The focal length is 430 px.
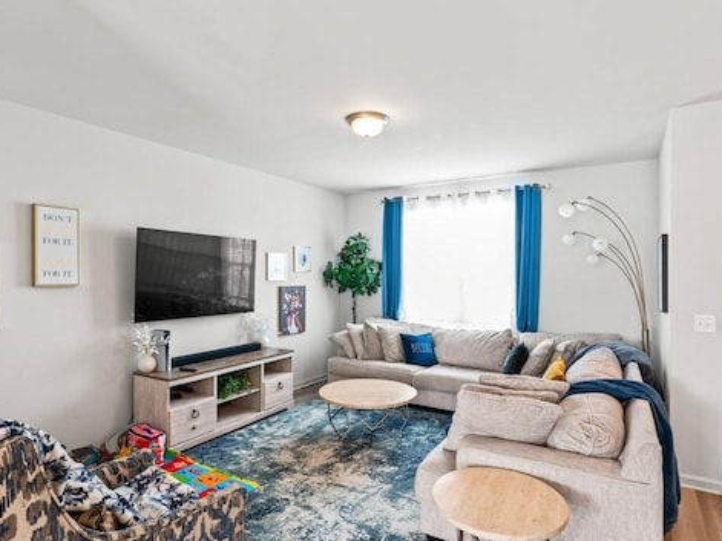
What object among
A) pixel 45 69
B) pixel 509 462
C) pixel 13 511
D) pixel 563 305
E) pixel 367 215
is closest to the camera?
pixel 13 511

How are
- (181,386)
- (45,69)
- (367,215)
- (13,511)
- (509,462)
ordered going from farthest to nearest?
(367,215)
(181,386)
(45,69)
(509,462)
(13,511)

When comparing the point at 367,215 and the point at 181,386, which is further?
the point at 367,215

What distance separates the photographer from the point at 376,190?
241 inches

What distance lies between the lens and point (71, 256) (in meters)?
3.26

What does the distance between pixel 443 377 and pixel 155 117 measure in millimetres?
3527

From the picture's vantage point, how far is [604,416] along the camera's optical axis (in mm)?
2052

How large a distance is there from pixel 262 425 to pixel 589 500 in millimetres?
3053

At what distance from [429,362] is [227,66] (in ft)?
12.2

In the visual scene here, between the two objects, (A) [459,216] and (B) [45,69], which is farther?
(A) [459,216]

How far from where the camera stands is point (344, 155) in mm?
4329

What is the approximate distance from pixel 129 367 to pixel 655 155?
208 inches

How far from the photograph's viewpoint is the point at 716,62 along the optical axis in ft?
7.95

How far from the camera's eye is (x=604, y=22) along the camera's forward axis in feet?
6.73

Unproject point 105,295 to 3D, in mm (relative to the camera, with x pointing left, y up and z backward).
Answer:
(2085, -207, -3511)

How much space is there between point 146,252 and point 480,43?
298 centimetres

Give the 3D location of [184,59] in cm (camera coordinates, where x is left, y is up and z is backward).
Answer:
(95, 114, -240)

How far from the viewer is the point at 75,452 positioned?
126 inches

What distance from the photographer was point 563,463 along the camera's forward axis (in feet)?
6.36

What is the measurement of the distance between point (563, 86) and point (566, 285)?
2673 millimetres

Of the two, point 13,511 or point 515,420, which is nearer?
point 13,511

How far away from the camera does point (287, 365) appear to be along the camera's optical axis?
4.73 metres

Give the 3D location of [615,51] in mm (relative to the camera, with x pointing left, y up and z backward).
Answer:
(-1332, 1140, -2319)
